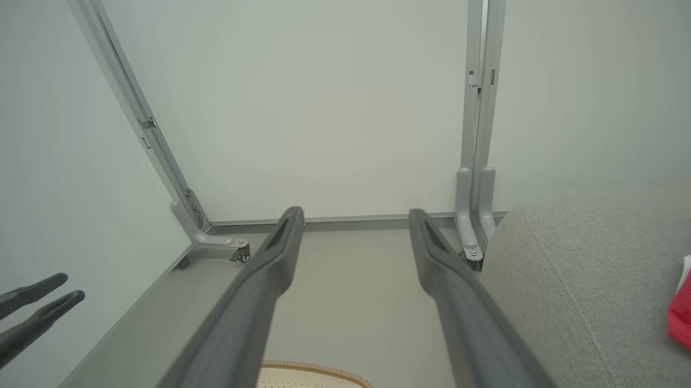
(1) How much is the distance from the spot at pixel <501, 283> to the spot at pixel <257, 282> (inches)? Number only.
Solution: 17.5
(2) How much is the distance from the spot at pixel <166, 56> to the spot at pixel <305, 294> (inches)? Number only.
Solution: 31.4
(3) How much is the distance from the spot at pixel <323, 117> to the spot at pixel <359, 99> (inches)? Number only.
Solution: 4.6
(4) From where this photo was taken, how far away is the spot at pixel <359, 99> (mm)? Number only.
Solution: 727
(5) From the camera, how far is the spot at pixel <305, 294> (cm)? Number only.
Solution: 77.4
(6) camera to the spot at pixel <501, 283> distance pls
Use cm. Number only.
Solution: 40.9
